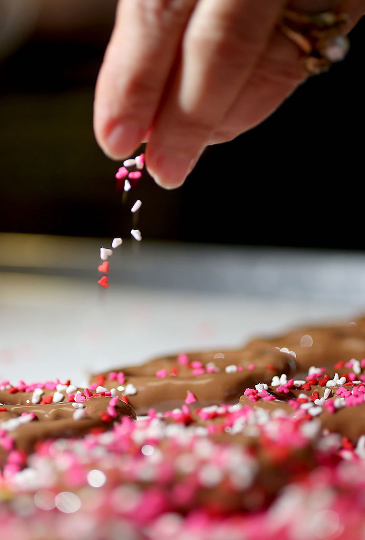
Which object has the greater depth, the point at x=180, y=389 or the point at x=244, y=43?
The point at x=180, y=389

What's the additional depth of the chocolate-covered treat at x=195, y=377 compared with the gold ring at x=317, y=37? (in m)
0.029 m

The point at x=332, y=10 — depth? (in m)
0.197 m

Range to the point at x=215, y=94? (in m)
0.191 m

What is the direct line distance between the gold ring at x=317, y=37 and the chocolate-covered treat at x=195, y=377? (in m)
0.094 m

